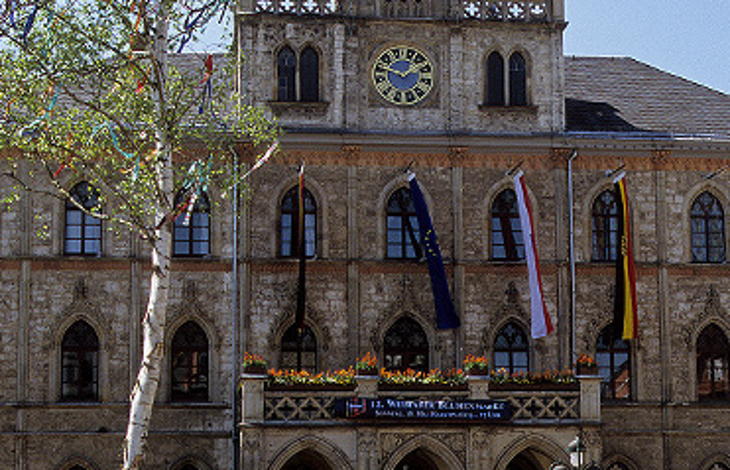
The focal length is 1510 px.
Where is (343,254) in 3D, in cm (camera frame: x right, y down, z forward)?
(-54, 49, 3765)

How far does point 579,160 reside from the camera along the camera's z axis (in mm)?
38642

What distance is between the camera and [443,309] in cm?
3578

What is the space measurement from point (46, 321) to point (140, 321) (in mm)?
2302

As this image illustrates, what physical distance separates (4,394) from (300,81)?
10542mm

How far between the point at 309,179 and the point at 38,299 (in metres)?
7.27

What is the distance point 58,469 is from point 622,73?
1918cm

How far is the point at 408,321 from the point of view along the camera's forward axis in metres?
37.8

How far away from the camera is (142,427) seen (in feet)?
65.5

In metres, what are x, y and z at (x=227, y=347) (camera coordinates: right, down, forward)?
(-3.37, 2.74, 37.20)

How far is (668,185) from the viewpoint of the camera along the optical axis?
38895mm

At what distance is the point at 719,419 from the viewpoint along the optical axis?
1496 inches

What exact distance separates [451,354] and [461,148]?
5.18 meters

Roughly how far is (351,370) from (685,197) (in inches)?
403

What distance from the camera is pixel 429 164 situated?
125ft

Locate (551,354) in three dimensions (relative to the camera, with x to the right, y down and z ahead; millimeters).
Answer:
(4663, 2993, 37757)

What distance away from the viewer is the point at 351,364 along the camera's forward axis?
122 feet

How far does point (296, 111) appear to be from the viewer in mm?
37992
